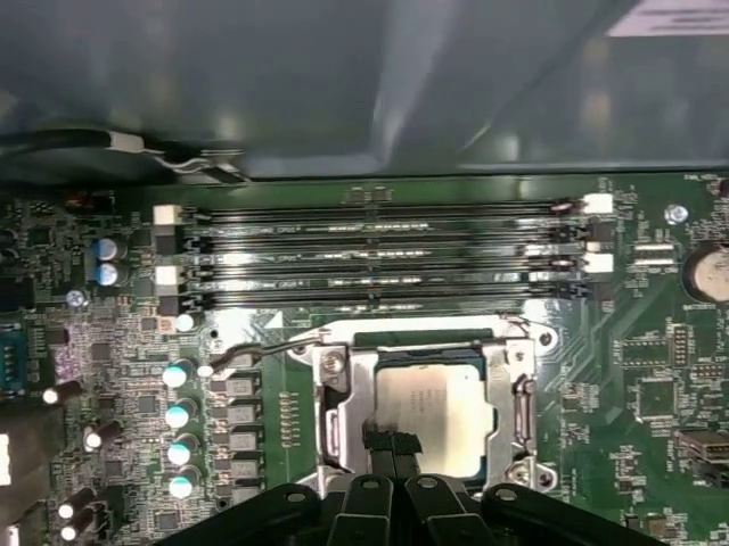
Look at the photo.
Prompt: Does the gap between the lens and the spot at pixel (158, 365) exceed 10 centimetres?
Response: yep

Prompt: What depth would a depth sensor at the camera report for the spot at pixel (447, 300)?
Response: 17.2 centimetres

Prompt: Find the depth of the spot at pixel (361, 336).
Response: 17.1 centimetres

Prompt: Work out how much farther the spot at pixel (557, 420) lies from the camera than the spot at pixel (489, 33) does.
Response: 11.0 centimetres

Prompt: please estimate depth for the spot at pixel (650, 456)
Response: 17.9 centimetres

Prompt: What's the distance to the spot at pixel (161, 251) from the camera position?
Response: 15.2 centimetres

